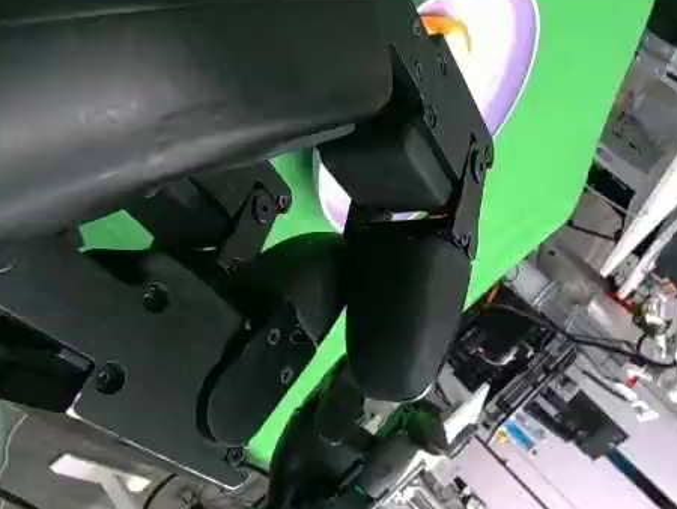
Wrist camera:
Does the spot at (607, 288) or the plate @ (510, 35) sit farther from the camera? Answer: spot at (607, 288)
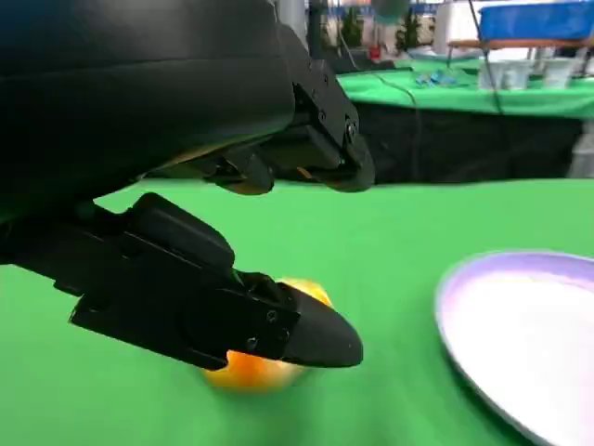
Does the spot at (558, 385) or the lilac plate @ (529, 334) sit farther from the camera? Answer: lilac plate @ (529, 334)
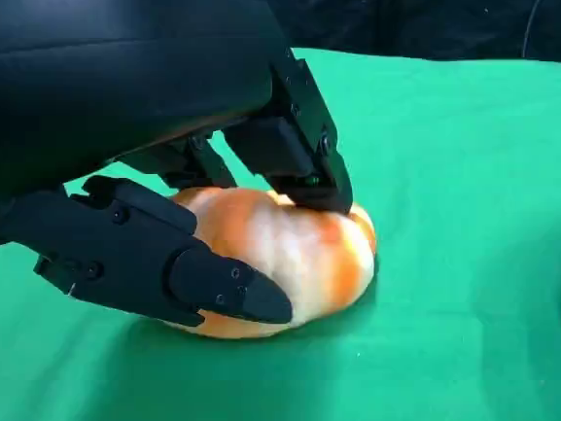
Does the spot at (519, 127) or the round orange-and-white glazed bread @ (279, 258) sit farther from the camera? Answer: spot at (519, 127)
